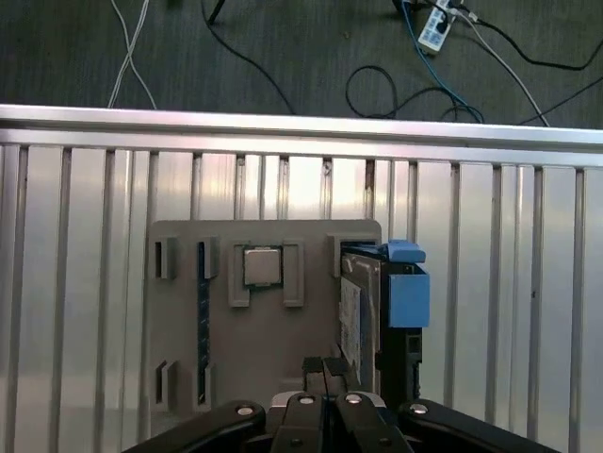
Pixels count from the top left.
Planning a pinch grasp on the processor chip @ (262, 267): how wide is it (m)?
about 0.031 metres
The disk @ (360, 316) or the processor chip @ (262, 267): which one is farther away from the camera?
the processor chip
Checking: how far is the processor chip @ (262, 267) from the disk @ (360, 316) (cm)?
about 12.0 centimetres
